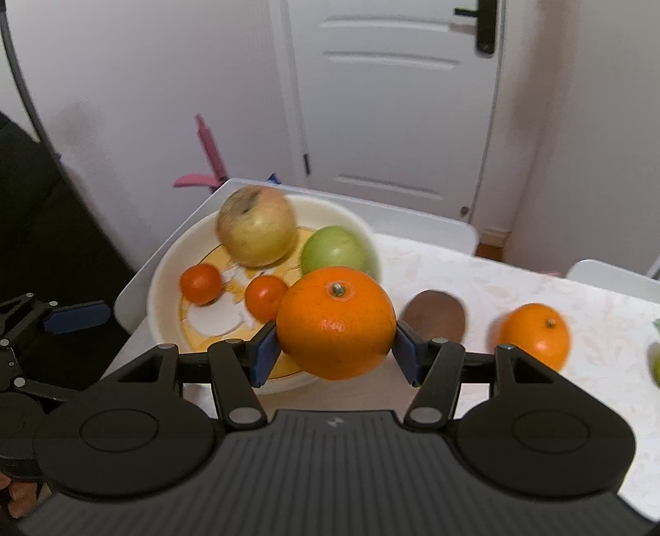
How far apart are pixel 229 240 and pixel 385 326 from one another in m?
0.171

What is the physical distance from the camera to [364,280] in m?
0.128

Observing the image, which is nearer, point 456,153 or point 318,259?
point 318,259

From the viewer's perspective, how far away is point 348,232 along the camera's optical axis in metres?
0.237

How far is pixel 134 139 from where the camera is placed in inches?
24.15

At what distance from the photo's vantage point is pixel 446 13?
70.6cm

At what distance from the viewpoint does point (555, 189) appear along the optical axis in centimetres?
71.0

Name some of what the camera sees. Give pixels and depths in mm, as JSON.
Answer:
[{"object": "green apple", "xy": [336, 250], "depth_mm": 228}, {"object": "brown kiwi", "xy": [435, 316], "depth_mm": 207}, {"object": "yellowish apple", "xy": [256, 231], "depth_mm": 241}]

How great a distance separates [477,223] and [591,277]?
1.118 meters

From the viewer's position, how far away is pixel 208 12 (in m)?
0.647

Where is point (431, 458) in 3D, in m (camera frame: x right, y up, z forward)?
(0.017, -0.036, 0.044)

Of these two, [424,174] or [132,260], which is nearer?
[132,260]

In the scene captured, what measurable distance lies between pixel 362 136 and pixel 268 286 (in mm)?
1094

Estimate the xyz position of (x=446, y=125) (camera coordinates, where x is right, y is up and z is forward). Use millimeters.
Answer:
(414, 480, 1007)

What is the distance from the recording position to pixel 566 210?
2.016 ft

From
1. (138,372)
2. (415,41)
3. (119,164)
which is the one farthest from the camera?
(415,41)

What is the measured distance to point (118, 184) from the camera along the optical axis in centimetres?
60.7

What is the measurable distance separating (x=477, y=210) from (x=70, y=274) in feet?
4.520
